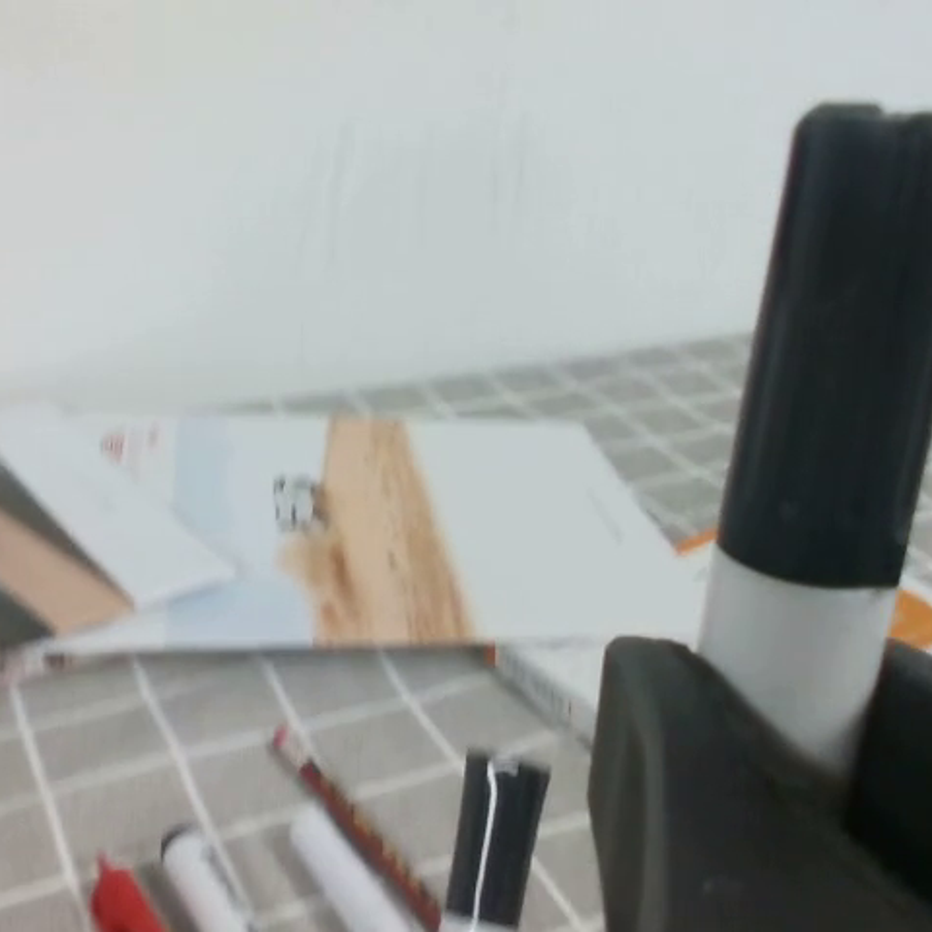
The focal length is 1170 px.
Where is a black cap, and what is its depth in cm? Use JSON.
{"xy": [839, 397], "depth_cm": 8.9}
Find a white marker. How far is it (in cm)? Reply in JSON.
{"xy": [344, 878], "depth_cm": 37.7}
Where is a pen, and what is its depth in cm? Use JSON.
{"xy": [369, 843], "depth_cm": 39.6}
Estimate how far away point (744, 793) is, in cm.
8.2
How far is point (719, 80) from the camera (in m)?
0.719
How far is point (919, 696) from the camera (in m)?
0.100
